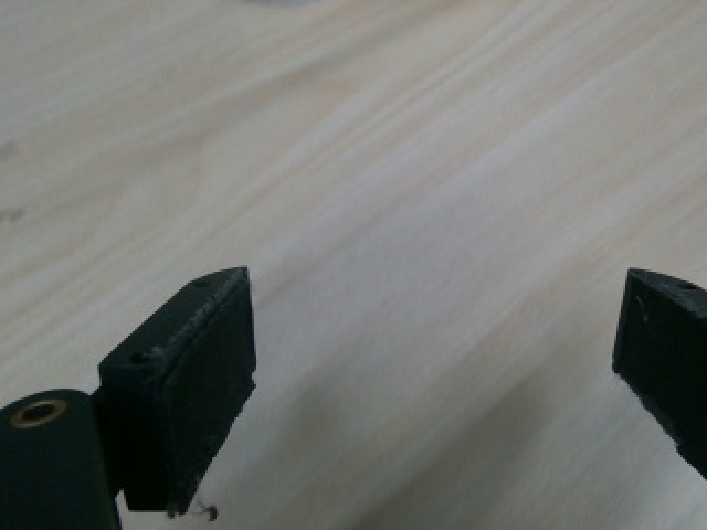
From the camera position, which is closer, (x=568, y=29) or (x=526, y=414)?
(x=526, y=414)

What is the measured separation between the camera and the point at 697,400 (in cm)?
7.2

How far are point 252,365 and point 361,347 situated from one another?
0.038 metres

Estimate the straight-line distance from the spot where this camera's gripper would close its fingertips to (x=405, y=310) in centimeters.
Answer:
2.1

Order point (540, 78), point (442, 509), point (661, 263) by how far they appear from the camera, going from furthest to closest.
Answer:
point (540, 78) → point (661, 263) → point (442, 509)

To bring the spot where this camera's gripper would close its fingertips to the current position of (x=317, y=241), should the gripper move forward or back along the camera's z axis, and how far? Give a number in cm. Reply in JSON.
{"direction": "forward", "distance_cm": 3.1}

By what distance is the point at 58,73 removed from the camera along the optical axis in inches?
7.13

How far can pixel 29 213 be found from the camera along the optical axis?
0.511ft

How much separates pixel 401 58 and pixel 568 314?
10.8cm

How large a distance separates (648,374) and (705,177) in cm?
9.4

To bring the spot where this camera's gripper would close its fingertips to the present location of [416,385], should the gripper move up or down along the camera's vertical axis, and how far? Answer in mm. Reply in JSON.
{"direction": "down", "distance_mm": 23}

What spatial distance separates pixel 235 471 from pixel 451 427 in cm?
5.4

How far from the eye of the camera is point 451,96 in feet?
0.535

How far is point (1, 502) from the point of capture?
0.169 ft

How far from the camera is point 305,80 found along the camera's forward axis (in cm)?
17.1

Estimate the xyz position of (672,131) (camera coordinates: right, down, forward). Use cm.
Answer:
(10.6, -4.4, 15.0)

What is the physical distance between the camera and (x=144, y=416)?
0.220 ft

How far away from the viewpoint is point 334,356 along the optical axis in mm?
128

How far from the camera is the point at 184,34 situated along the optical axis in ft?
0.609

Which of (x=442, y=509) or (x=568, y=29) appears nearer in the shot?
(x=442, y=509)

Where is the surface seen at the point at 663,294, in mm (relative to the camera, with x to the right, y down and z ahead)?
(54, 5, 78)

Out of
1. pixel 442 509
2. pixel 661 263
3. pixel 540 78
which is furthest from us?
pixel 540 78

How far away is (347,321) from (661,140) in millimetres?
118

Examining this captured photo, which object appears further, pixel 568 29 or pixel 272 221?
pixel 568 29

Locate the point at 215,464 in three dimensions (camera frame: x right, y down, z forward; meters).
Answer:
(-0.033, 0.048, 0.119)

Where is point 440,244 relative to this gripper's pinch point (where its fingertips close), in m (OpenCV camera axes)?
(0.007, -0.014, 0.027)

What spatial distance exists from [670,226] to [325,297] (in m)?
0.104
